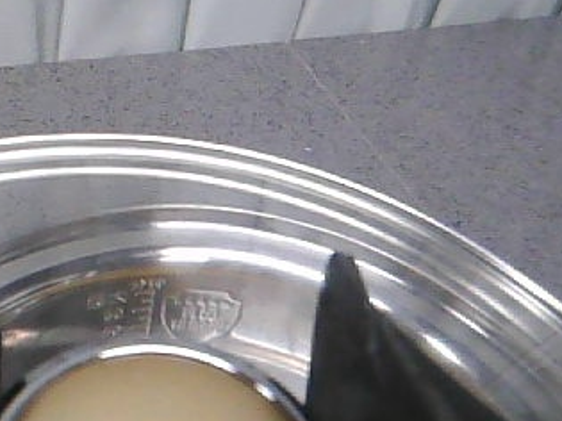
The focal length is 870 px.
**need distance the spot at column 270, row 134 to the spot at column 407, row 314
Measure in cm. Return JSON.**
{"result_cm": 38.9}

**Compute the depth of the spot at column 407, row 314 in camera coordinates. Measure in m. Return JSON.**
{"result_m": 0.196}

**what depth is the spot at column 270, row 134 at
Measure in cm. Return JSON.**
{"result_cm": 57.8}

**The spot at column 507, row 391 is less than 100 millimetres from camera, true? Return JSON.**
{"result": false}

